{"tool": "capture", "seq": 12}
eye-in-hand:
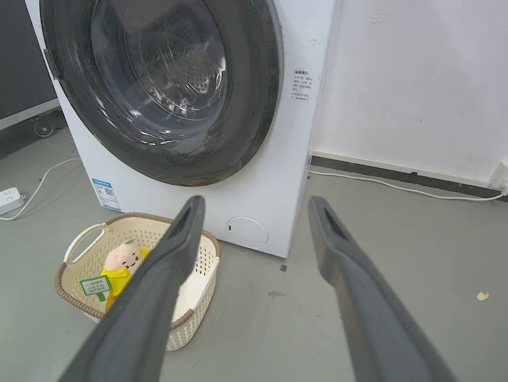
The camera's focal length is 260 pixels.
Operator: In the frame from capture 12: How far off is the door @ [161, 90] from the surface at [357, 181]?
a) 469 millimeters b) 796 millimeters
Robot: b
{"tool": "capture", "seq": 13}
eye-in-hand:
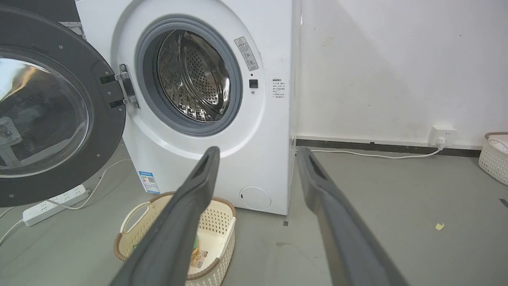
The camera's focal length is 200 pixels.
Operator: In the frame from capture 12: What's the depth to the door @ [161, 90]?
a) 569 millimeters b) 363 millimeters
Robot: a
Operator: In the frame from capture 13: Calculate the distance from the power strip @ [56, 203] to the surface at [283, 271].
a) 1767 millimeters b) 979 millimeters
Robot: b
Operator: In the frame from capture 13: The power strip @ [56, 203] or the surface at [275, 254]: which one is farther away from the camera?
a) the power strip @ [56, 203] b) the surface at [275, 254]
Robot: a
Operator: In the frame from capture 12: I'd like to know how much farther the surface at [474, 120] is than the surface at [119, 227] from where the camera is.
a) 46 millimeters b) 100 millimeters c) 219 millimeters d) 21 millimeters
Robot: c
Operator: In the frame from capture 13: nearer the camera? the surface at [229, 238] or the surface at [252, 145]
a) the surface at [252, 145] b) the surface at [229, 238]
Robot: b
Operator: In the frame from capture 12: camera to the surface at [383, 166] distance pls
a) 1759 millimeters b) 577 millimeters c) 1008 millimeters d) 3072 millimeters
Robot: c
